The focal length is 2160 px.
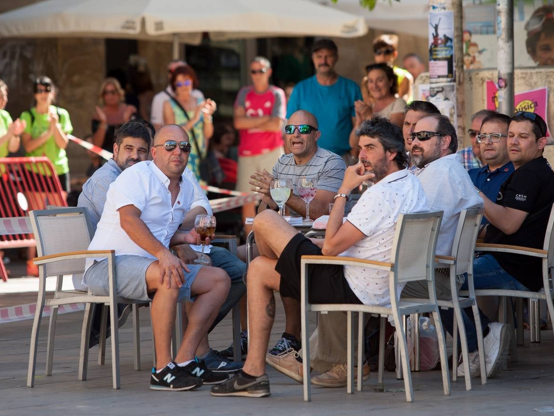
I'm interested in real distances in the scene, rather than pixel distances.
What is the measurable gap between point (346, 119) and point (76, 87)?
11.5 metres

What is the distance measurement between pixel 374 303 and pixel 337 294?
0.65 feet

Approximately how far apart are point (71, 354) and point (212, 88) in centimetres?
2181

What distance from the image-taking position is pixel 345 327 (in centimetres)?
1175

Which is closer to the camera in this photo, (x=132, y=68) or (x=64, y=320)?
(x=64, y=320)

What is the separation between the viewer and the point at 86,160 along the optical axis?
96.8 feet

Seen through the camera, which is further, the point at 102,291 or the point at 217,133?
the point at 217,133

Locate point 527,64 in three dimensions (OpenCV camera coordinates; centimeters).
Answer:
(263, -150, 2271)

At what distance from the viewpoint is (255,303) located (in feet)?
36.2

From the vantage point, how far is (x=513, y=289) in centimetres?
1222

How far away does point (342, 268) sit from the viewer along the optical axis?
10775mm

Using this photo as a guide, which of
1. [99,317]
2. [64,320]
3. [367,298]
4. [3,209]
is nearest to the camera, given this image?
[367,298]

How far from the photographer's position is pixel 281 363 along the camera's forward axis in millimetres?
11742

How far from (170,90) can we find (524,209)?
481 inches

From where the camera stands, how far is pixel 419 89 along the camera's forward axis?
19521mm

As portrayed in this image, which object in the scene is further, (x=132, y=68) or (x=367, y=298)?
(x=132, y=68)

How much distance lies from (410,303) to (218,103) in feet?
81.8

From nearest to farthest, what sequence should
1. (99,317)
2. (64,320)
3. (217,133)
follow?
1. (99,317)
2. (64,320)
3. (217,133)

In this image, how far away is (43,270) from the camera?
11.8 meters

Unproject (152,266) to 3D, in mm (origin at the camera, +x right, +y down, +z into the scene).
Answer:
(-647, 301, 11240)

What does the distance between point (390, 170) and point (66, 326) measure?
19.8 feet

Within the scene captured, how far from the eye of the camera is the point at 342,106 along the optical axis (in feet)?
64.2

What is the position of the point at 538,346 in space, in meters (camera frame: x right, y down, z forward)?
(1.72, 0.91, 14.24)
